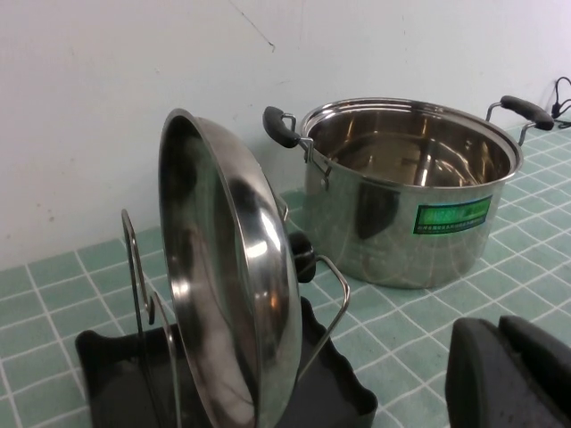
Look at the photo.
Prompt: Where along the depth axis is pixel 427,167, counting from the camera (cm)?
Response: 66.8cm

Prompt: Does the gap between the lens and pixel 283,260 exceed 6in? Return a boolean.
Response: true

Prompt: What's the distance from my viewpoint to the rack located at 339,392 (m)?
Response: 0.455m

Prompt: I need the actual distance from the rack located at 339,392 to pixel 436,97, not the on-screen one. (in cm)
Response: 50.1cm

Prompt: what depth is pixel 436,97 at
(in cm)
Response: 79.2cm

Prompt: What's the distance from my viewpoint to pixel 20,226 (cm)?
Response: 55.7cm

